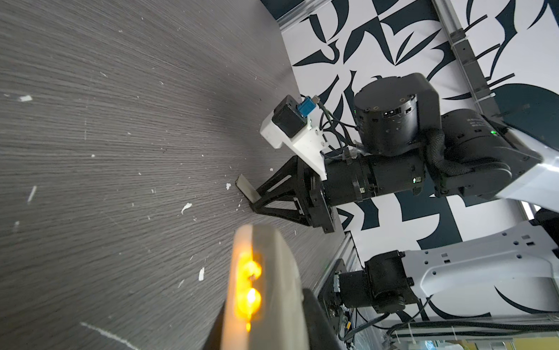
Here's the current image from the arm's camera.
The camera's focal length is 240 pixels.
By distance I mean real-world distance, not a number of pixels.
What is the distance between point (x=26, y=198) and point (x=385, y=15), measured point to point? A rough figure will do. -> 909 mm
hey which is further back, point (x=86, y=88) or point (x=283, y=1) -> point (x=283, y=1)
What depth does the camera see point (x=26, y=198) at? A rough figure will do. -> 129 mm
